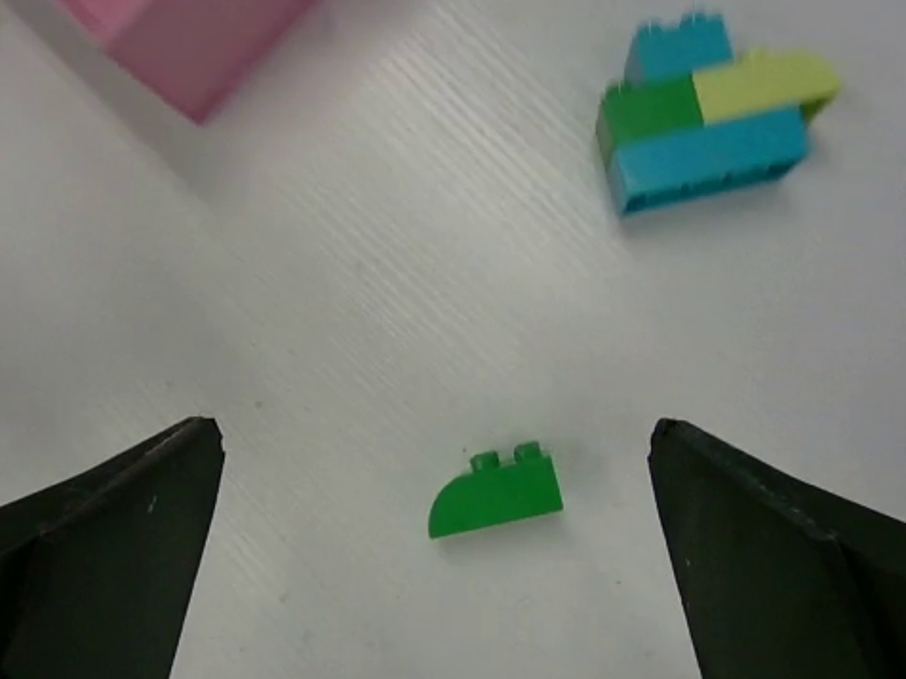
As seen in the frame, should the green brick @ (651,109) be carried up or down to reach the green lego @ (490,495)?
Down

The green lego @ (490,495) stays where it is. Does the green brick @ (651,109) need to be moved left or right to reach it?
Left

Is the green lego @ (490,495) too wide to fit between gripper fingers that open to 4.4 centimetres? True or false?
False

